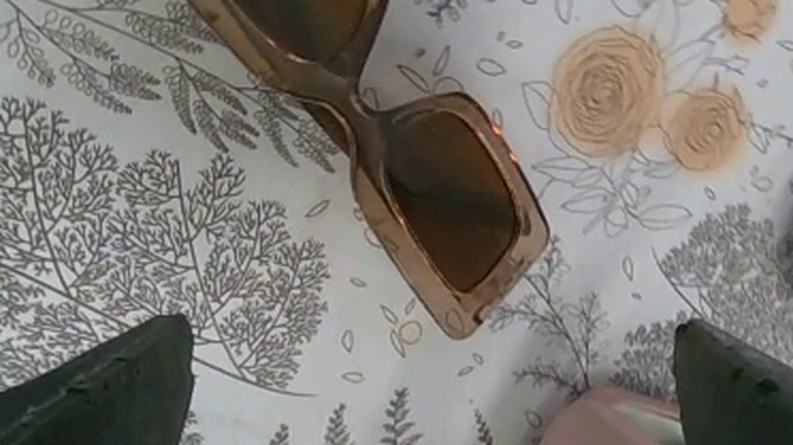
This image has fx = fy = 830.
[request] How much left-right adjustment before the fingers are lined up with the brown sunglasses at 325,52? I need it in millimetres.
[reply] 24 left
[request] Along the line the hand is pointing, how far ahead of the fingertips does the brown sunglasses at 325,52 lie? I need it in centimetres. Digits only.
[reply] 7.1
